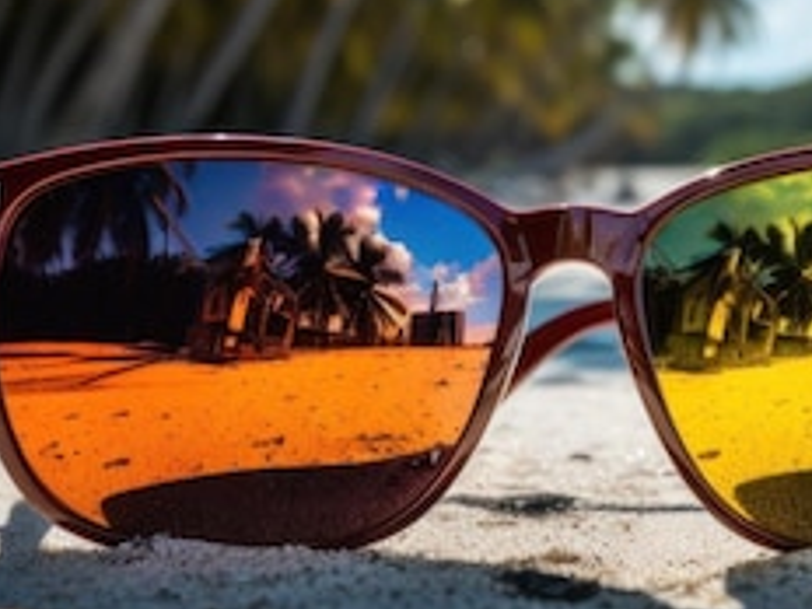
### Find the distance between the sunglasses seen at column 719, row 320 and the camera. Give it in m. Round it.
Estimated at 0.17m.

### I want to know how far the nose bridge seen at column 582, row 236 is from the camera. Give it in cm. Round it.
It's roughly 18cm from the lens.

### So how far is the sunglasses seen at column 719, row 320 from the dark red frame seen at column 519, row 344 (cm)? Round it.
approx 2cm

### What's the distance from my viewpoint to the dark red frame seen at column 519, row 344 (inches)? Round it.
It's about 7in away.

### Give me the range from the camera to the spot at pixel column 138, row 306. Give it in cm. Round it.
Its depth is about 17cm.

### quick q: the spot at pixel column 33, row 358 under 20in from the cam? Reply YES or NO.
YES

